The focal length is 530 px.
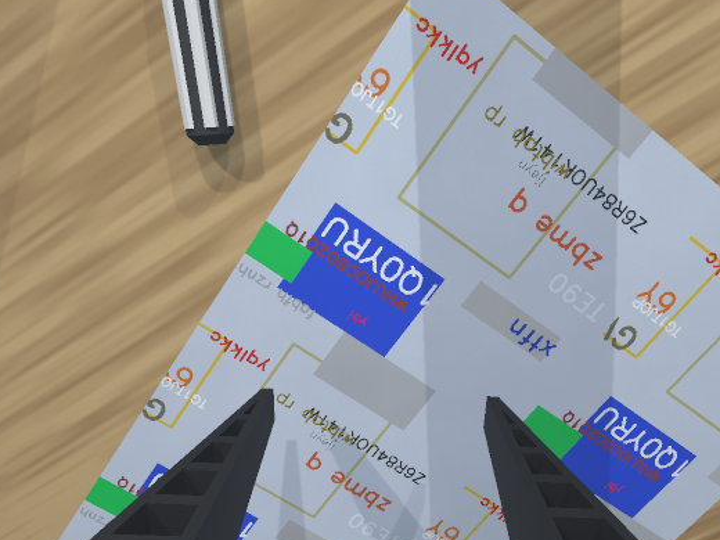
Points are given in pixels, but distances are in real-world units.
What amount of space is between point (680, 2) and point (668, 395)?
0.134 m

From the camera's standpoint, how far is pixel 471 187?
0.575ft

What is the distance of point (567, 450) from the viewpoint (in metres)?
0.200

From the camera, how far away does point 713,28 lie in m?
0.159

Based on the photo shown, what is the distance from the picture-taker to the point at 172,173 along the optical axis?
0.587 feet

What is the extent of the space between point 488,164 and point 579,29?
48 millimetres

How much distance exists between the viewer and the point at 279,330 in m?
0.192

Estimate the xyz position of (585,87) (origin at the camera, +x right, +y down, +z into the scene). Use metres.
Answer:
(0.071, -0.057, 0.165)

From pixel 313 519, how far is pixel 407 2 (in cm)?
19.3

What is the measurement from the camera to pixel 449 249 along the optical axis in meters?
0.181

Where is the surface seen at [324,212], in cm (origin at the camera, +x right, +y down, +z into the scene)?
(-1.2, -1.9, 18.0)

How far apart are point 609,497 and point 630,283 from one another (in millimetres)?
91

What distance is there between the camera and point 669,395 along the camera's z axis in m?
0.192

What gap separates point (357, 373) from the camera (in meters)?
0.195

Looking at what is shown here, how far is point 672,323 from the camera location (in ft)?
0.605

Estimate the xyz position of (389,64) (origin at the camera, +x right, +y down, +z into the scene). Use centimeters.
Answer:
(0.9, -6.4, 16.7)
